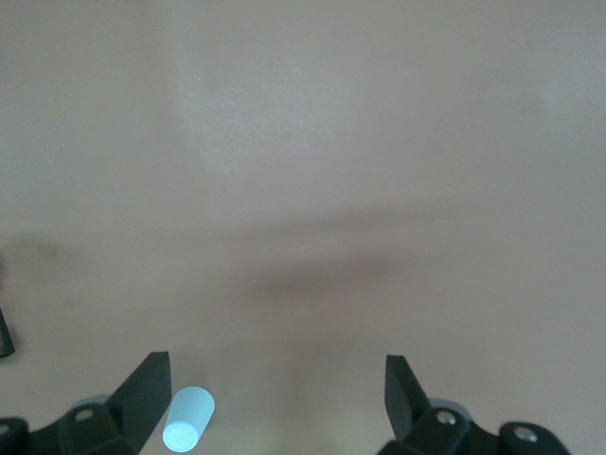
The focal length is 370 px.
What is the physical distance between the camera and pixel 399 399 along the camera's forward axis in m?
0.12

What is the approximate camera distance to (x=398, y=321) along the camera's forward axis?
0.64 m

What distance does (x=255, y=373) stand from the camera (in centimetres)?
65.3

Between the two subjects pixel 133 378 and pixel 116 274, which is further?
pixel 116 274

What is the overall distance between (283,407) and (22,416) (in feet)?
1.53

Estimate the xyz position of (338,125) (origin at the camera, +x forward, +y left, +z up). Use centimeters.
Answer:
(57.8, -5.2, 16.3)

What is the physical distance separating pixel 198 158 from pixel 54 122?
227 mm

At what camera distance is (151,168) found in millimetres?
581

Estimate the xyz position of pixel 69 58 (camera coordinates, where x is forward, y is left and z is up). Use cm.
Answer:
(54.8, 35.6, 25.8)

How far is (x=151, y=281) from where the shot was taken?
615 mm

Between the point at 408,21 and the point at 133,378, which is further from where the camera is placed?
the point at 408,21

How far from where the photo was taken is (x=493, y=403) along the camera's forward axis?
0.68 m

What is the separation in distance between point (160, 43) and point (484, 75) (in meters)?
0.50

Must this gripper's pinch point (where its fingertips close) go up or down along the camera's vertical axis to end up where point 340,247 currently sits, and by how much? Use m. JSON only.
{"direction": "up", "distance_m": 0.028}

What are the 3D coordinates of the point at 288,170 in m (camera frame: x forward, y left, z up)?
(0.588, 0.027, 0.094)

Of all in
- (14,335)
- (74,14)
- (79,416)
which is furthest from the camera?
(14,335)

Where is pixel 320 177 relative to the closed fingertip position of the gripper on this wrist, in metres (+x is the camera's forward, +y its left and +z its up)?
(0.428, -0.035, 0.142)

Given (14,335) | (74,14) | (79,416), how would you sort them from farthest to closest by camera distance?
(14,335), (74,14), (79,416)

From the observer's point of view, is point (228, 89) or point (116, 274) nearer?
point (228, 89)

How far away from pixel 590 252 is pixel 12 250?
3.208ft

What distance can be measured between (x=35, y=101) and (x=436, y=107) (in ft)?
2.04

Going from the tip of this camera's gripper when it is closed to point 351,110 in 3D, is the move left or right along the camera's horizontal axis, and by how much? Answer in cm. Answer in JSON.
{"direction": "right", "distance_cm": 8.4}

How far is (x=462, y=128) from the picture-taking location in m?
0.58

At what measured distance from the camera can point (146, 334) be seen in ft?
2.08

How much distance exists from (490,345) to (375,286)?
24.2 centimetres

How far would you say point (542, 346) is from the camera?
0.66m

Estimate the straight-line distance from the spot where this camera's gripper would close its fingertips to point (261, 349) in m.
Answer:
0.51
